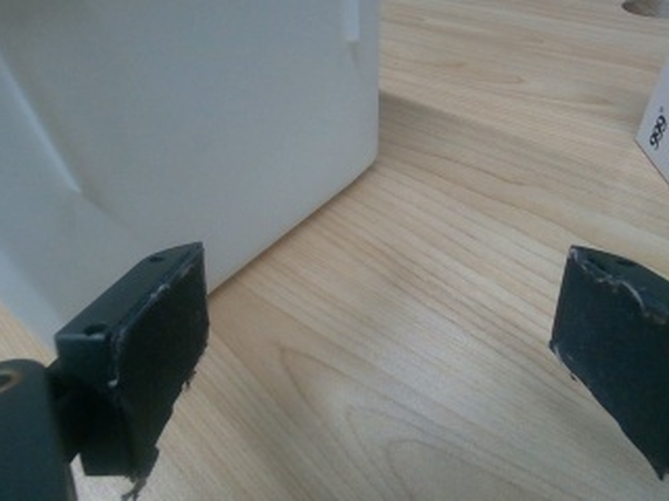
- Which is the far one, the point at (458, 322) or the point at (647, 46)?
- The point at (647, 46).
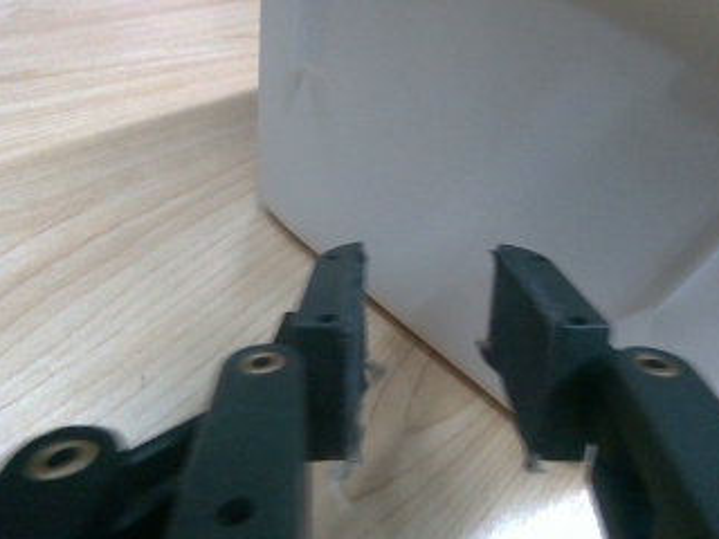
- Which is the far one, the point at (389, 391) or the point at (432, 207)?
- The point at (389, 391).
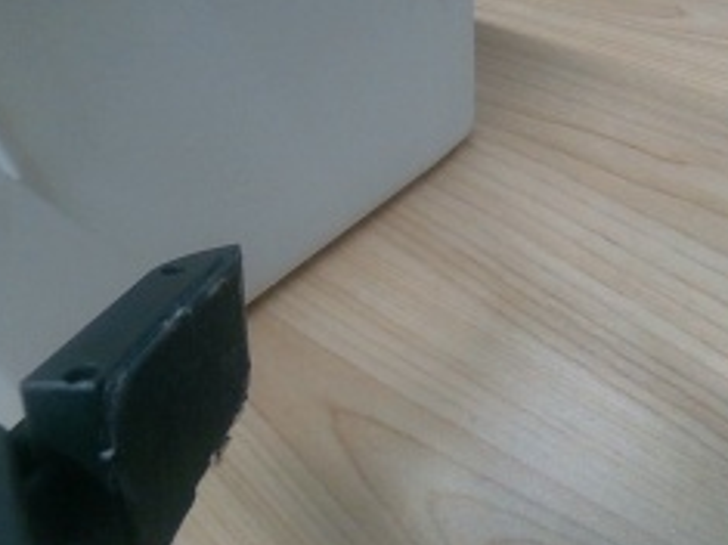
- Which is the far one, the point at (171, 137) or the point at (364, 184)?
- The point at (364, 184).
